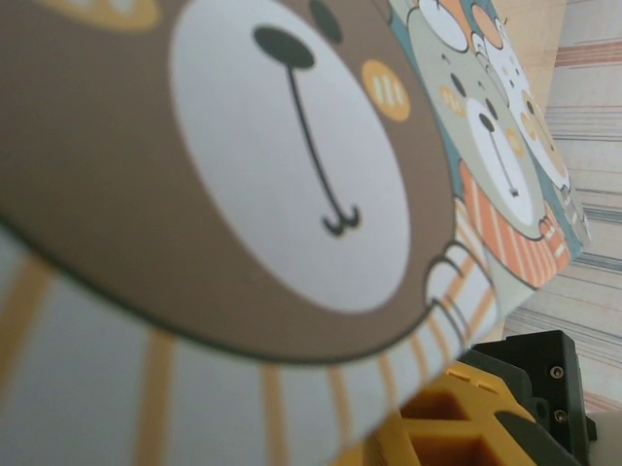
**Question:** depth check: the spot at pixel x=572, y=279 beyond the spot at pixel x=595, y=417?
(A) No
(B) Yes
**Answer:** (B)

**Question:** How far is the spot at pixel x=614, y=116 from where the picture was taken?
(A) 532 mm
(B) 1031 mm
**Answer:** (A)

**Question:** distance from camera to the spot at pixel x=471, y=416?
(A) 98 mm
(B) 59 mm
**Answer:** (B)

**Question:** Is it the spot at pixel x=561, y=430 or the spot at pixel x=566, y=283 that's closer to the camera?
(A) the spot at pixel x=561, y=430
(B) the spot at pixel x=566, y=283
**Answer:** (A)

**Question:** How far from the spot at pixel x=572, y=279 is the spot at pixel x=561, y=430?
(A) 1315 mm
(B) 561 mm
(C) 859 mm
(D) 367 mm
**Answer:** (B)

**Question:** Is the separation between the spot at pixel x=510, y=19 and the camera under 200 mm?
(A) Yes
(B) No
**Answer:** (B)

